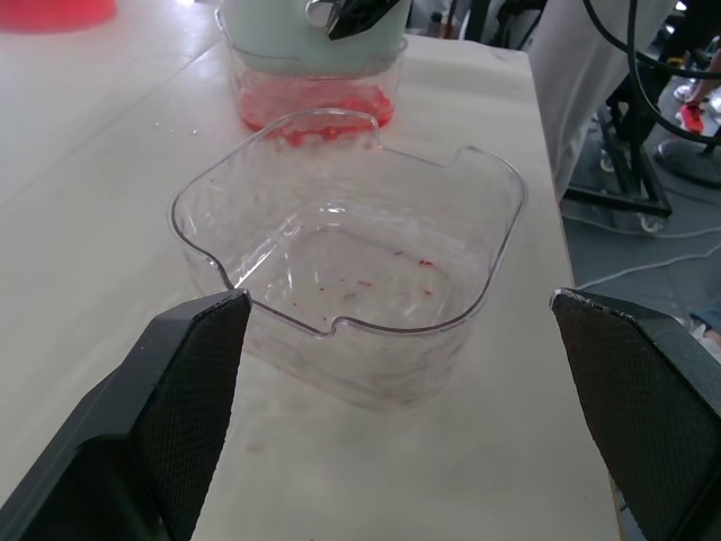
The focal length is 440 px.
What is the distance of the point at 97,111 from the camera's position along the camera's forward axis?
398 millimetres

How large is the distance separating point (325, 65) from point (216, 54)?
0.241 meters

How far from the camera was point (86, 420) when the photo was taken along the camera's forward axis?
2.23 inches

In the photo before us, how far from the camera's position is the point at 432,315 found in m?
0.256

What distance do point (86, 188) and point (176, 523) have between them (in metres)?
0.319

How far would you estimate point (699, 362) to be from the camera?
2.55 inches

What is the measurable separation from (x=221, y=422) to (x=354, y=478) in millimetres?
126

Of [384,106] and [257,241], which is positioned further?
[384,106]

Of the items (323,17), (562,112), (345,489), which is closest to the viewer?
(345,489)

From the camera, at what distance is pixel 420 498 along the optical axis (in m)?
0.185

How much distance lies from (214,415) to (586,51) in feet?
3.816

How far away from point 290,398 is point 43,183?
25.6cm

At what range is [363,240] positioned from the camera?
29.9 cm

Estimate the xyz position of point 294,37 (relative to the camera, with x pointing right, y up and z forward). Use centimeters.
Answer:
(-5.0, 16.9, 32.1)

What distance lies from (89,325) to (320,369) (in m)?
0.125

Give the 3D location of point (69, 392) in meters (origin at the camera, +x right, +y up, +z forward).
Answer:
(-0.137, -0.057, 0.205)

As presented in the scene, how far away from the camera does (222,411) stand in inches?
3.19

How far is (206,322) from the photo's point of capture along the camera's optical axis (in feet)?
0.250

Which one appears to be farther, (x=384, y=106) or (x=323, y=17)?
(x=384, y=106)

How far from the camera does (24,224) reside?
0.284 m

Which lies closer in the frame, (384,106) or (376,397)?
(376,397)

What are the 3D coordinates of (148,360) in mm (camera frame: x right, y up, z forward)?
(-32, -13, 66)

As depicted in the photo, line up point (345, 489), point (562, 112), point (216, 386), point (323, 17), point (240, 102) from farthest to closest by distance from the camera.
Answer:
point (562, 112)
point (240, 102)
point (323, 17)
point (345, 489)
point (216, 386)
